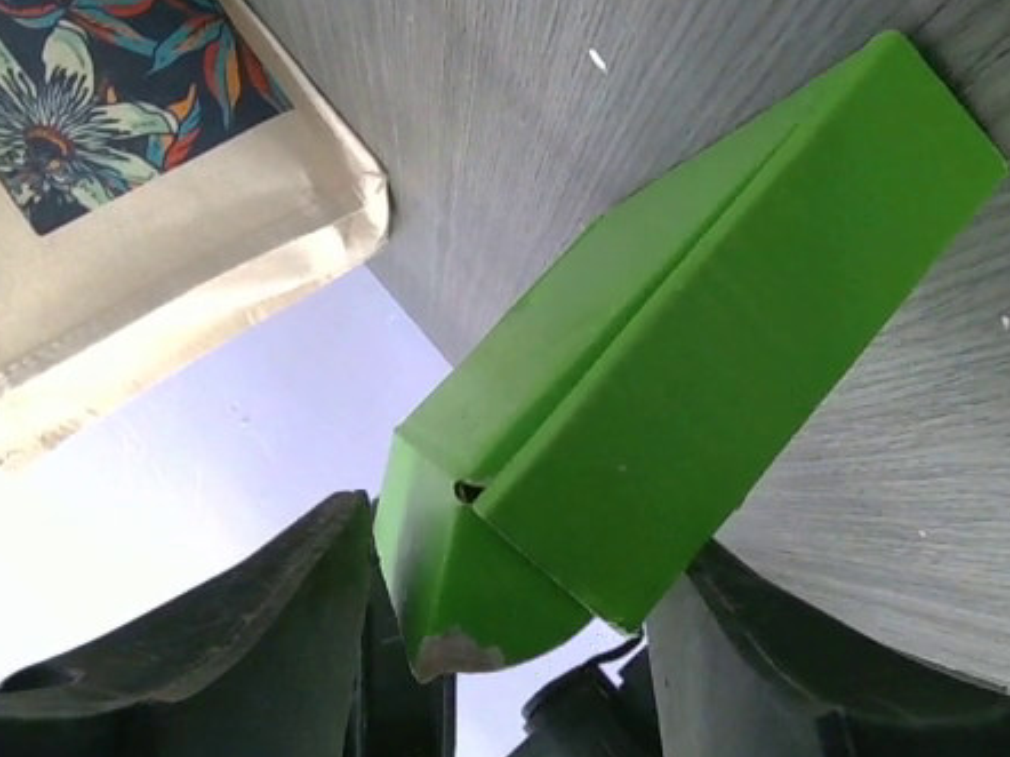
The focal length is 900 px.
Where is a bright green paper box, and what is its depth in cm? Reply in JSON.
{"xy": [624, 405], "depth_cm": 11.3}
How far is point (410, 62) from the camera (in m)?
0.287
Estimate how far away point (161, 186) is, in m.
0.402
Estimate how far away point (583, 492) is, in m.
0.113
